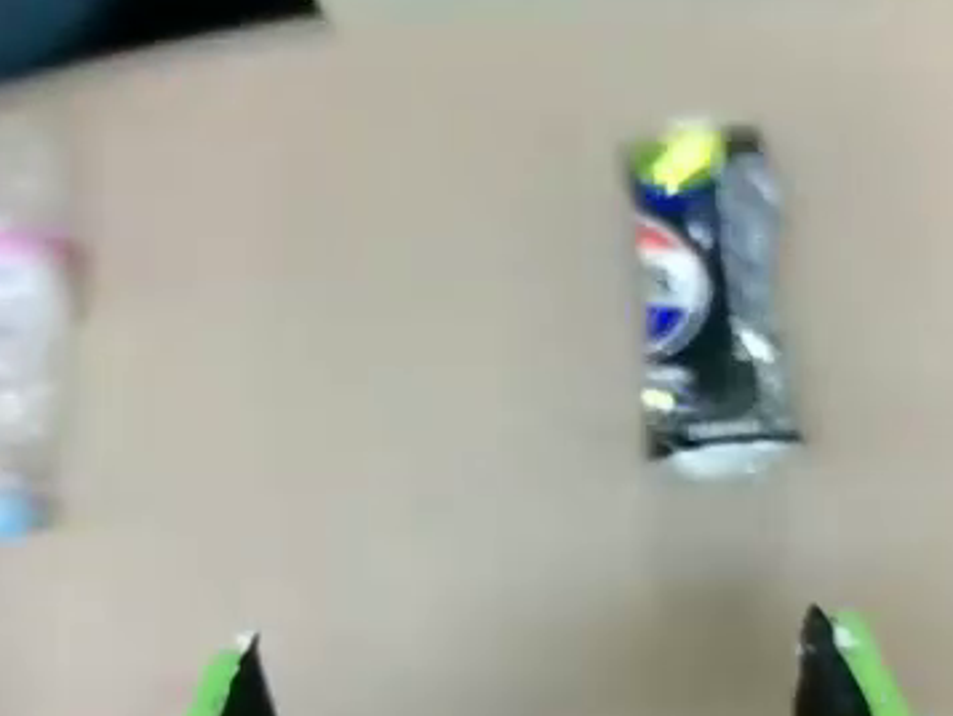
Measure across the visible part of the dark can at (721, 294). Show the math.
Physical size ≈ 4.3 cm
Opposite edges: (642, 302), (778, 290)
Size in the image = sqrt((778 - 642)^2 + (302 - 290)^2) = 137 px
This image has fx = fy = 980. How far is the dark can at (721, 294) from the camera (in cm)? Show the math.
Distance from the camera = focal length * physical size / size in the image = 980 * 4.3 / 137 = 30.8 cm
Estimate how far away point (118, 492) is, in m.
0.369
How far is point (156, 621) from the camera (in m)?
0.361
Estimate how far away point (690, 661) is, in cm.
32.7
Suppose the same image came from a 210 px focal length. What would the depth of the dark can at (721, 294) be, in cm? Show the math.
Distance from the camera = focal length * physical size / size in the image = 210 * 4.3 / 137 = 6.6 cm
